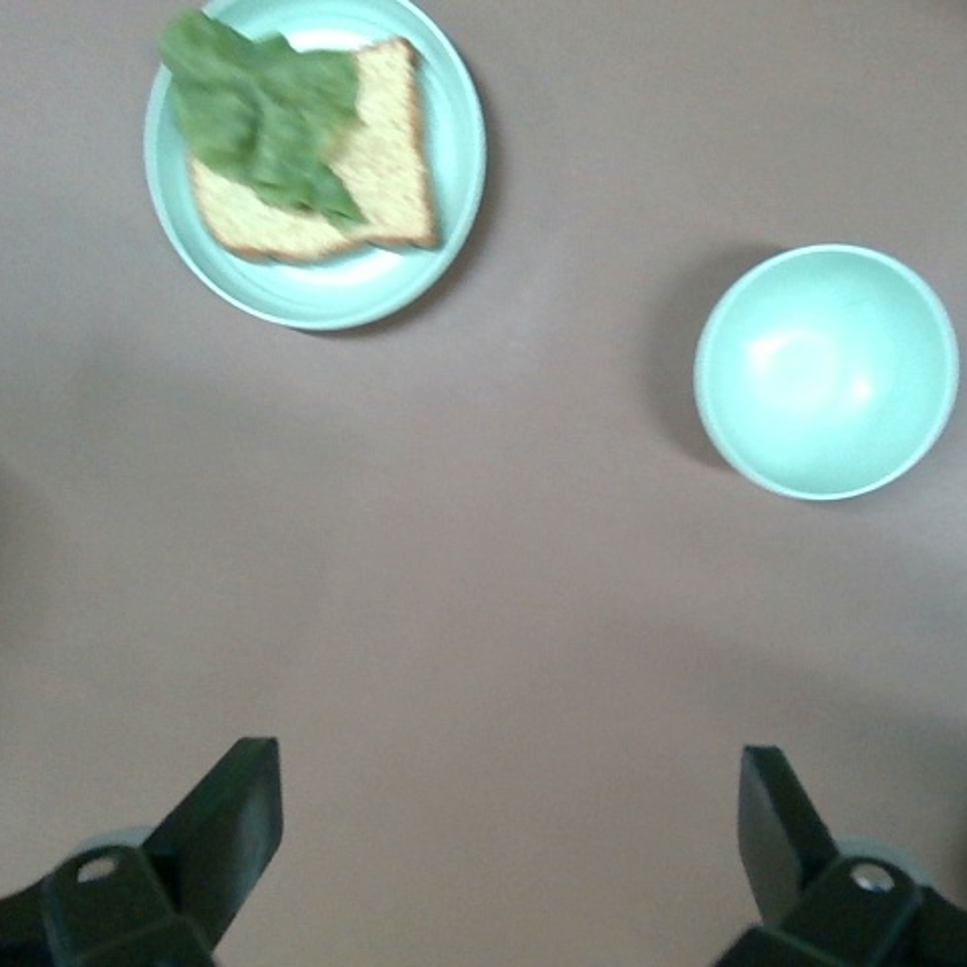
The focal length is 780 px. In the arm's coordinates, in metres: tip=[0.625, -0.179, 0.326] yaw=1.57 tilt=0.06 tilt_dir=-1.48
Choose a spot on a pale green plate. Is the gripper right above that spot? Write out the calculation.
Pale green plate: pixel (355, 291)
Spot straight below the gripper: (577, 542)
Gap right in the image ~ -0.132 m
Gap up in the image ~ 0.157 m
Image right, in the arm's axes = (cos(yaw), sin(yaw)) = (cos(1.57), sin(1.57)) = (0.001, 1.000)
Image up, in the arm's axes = (-sin(yaw), cos(yaw)) = (-1.000, 0.001)
Move = gap right * image right + gap up * image up = -0.132 * (0.001, 1.000) + 0.157 * (-1.000, 0.001) = (-0.157, -0.132) m
Target = tip + move = (0.625, -0.179) + (-0.157, -0.132) = (0.468, -0.311) m
Length of the move = sqrt((-0.157)**2 + (-0.132)**2) = 0.205 m
Lined up (within 0.02 m)? 0.205 >= 0.02, so no
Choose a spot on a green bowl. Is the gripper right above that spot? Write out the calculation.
Green bowl: pixel (824, 373)
Spot straight below the gripper: (577, 542)
Gap right in the image ~ 0.149 m
Gap up in the image ~ 0.101 m
Image right, in the arm's axes = (cos(yaw), sin(yaw)) = (cos(1.57), sin(1.57)) = (0.001, 1.000)
Image up, in the arm's axes = (-sin(yaw), cos(yaw)) = (-1.000, 0.001)
Move = gap right * image right + gap up * image up = 0.149 * (0.001, 1.000) + 0.101 * (-1.000, 0.001) = (-0.101, 0.149) m
Target = tip + move = (0.625, -0.179) + (-0.101, 0.149) = (0.524, -0.030) m
Length of the move = sqrt((-0.101)**2 + 0.149**2) = 0.180 m
Lined up (within 0.02 m)? 0.180 >= 0.02, so no
